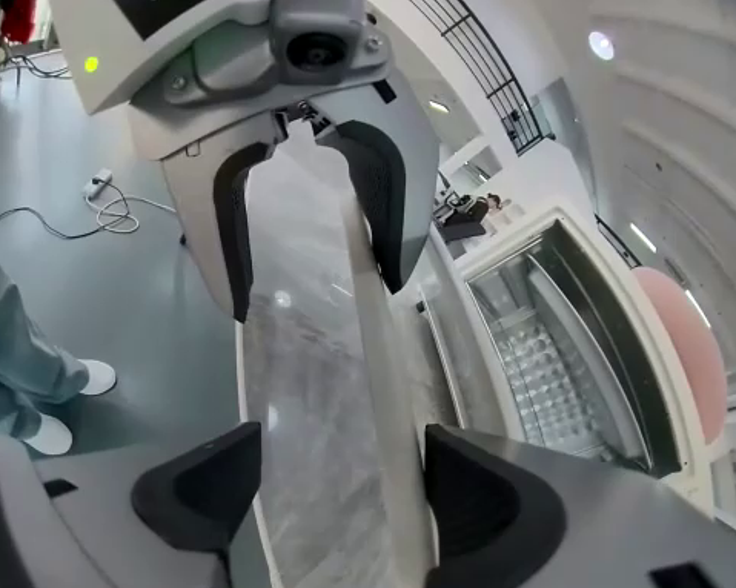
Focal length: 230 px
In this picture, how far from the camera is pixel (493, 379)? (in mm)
Around 253 mm.
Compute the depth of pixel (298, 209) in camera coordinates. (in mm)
Around 279 mm.
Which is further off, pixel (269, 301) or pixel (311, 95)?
Pixel (269, 301).
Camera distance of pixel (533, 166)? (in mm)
Around 3917 mm.
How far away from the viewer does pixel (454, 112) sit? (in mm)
Around 4424 mm.
